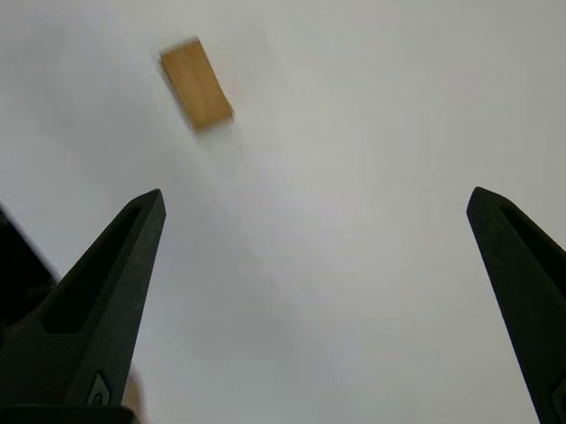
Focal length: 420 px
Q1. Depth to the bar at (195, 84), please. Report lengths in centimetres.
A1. roughly 32.2 cm

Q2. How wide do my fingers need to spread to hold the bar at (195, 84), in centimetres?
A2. roughly 3.6 cm

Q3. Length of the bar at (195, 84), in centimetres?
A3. roughly 6.6 cm

